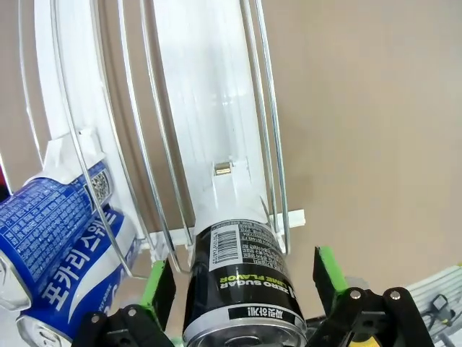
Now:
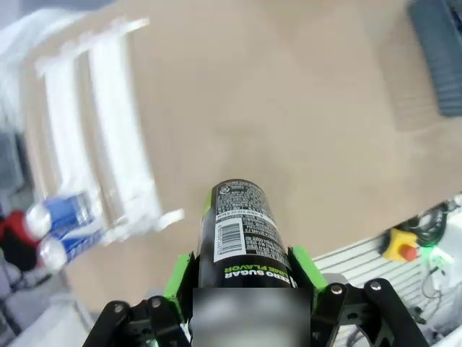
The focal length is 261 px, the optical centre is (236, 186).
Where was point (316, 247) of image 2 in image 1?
[439, 266]
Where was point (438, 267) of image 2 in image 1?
out of view
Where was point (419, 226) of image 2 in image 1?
out of view
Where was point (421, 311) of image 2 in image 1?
[454, 314]
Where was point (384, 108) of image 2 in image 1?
out of view
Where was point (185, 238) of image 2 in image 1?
[297, 256]
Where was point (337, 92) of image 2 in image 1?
out of view
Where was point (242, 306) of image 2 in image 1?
moved
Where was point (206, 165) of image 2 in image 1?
[367, 138]
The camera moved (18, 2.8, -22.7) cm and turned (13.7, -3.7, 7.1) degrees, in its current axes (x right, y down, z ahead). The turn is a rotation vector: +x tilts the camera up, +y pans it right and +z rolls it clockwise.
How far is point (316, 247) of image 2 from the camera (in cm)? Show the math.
Same point in image 1: (439, 266)
Lens distortion: too large to triangulate
Depth ≈ 46.3 cm
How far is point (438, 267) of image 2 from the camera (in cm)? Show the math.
Same point in image 1: out of view, so can't triangulate
Depth ≈ 56.9 cm
